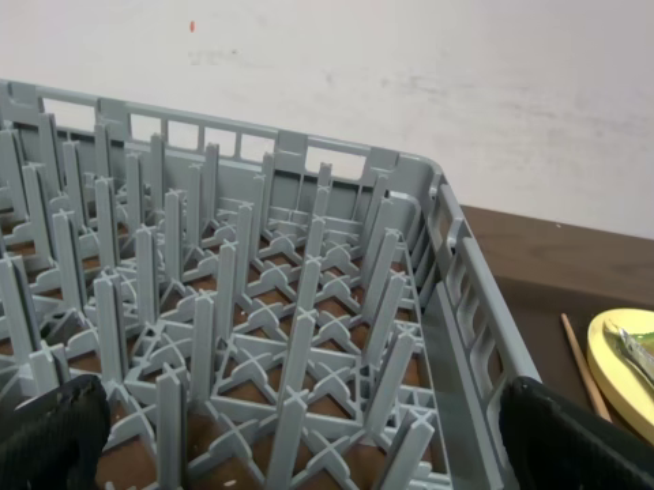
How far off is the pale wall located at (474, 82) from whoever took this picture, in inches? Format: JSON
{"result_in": 21.7}
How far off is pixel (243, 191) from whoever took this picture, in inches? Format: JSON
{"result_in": 18.4}
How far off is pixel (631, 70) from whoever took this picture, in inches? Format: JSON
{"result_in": 21.3}
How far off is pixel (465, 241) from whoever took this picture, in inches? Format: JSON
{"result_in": 12.4}
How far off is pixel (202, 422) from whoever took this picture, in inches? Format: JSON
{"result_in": 9.9}
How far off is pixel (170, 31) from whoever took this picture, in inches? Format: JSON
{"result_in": 21.0}
